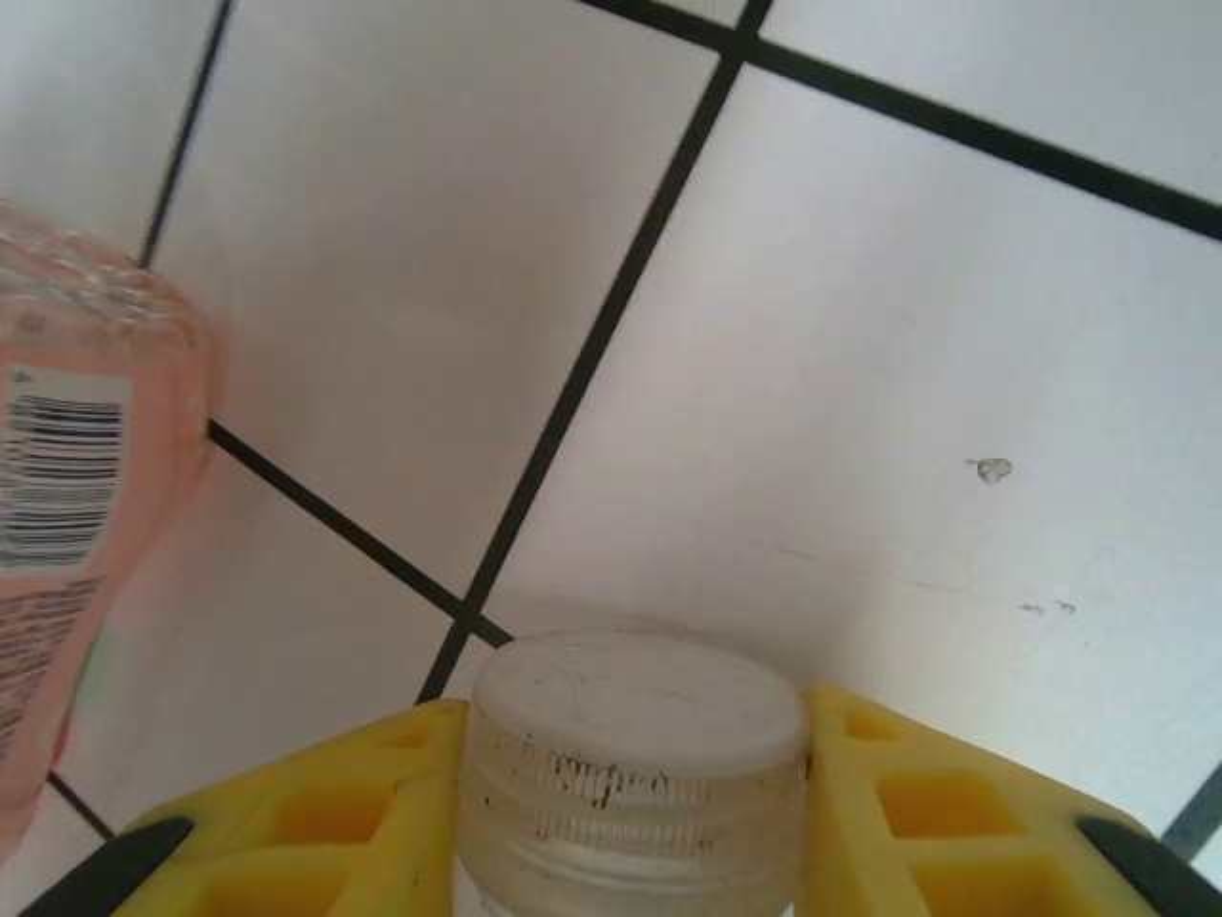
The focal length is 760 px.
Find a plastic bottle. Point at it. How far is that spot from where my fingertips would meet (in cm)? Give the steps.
Where the fingertips would meet: pixel (618, 738), depth ≈ 9.4 cm
Plastic bottle: pixel (634, 778), depth ≈ 7.1 cm
Ahead = object depth - fingertip depth = 7.1 - 9.4 = -2.3 cm
Right of the fingertips ≈ 0.1 cm
Down from the fingertips ≈ -0.4 cm
Straight-line distance = √(ahead² + right² + down²) = √((-2.3)² + 0.1² + (-0.4)²) = 2.3 cm
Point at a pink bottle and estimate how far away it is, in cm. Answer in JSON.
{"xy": [107, 354], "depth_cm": 11.7}
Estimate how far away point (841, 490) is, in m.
0.11
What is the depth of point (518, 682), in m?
0.09
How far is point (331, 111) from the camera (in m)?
0.14
